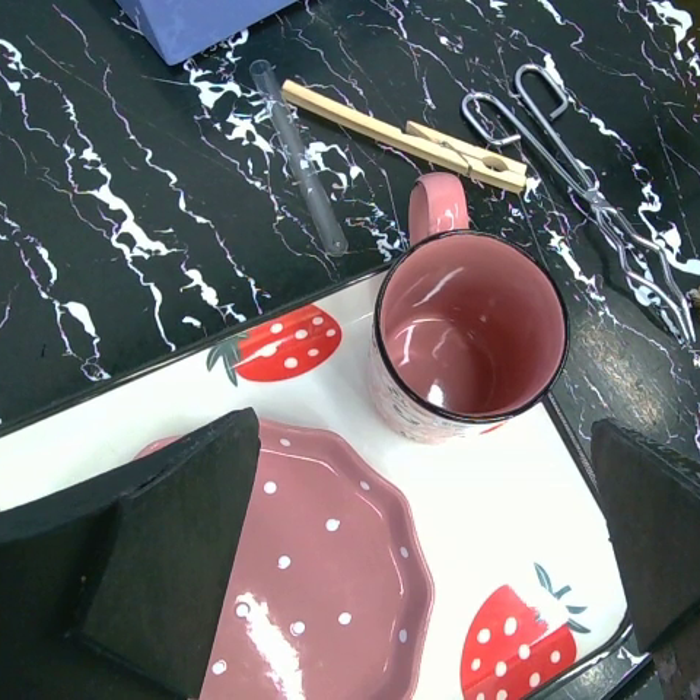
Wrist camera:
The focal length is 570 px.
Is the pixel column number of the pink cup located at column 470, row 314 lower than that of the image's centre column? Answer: No.
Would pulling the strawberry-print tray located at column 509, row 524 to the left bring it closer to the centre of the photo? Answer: Yes.
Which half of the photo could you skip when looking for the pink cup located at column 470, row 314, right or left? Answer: Left.
